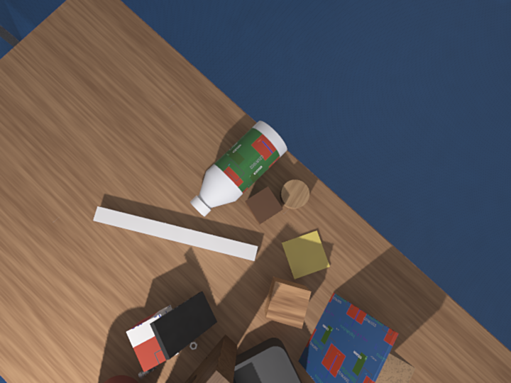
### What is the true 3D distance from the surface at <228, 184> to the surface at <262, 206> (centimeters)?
about 6 centimeters

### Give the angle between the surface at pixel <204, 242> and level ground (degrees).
about 0 deg

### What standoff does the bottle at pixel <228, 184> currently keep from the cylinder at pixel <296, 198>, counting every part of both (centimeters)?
about 3 centimeters

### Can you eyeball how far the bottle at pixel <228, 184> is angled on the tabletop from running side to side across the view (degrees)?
about 45 deg

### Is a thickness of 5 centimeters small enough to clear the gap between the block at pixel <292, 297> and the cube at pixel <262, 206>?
yes

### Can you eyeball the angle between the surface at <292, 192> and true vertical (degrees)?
about 90 deg

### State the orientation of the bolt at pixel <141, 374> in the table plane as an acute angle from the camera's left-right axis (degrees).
about 30 deg

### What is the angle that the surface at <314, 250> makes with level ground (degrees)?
about 0 deg

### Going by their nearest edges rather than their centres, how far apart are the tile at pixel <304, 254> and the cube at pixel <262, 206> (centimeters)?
about 4 centimeters

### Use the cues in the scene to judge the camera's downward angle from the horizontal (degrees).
about 83 deg

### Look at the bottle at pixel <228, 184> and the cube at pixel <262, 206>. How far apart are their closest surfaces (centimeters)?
about 1 centimeter

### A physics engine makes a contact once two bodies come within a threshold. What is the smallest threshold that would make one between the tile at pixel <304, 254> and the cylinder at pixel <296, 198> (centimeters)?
about 4 centimeters

